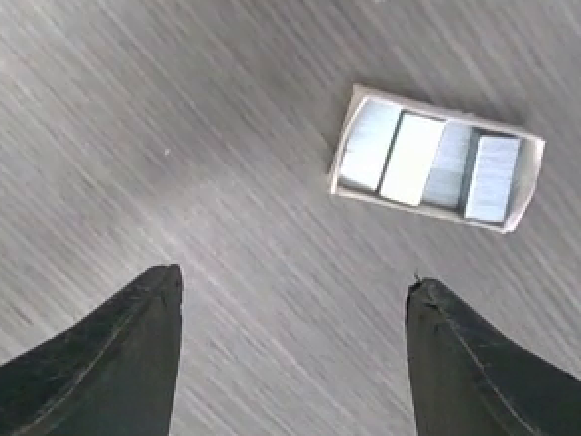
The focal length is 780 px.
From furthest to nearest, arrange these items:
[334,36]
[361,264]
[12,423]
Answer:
1. [361,264]
2. [334,36]
3. [12,423]

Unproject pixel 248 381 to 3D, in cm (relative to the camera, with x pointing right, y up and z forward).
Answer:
(-1.3, -5.2, 25.0)

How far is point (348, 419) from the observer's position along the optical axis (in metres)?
0.260

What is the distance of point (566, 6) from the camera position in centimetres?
21.8

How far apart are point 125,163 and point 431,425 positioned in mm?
129

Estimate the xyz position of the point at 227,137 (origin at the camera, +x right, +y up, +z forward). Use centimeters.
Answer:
(-1.8, 2.3, 21.9)

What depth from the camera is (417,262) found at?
0.795 feet

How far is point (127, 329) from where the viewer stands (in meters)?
0.110

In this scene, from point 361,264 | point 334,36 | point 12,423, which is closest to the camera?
point 12,423

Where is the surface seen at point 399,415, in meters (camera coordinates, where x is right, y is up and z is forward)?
(0.037, -0.066, 0.263)

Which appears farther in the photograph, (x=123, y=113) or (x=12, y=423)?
(x=123, y=113)

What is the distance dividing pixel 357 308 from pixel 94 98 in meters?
0.102

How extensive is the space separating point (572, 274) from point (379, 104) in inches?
3.56

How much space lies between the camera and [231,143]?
220mm

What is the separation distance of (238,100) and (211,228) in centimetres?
3.9

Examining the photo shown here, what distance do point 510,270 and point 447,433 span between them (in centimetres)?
15.1

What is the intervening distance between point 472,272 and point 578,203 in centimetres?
3.9

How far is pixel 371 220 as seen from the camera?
235 millimetres

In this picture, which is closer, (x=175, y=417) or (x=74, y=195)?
(x=74, y=195)

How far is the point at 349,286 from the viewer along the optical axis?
0.794ft

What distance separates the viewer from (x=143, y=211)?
224mm

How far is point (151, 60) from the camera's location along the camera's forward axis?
209mm

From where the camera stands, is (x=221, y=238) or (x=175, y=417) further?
(x=175, y=417)
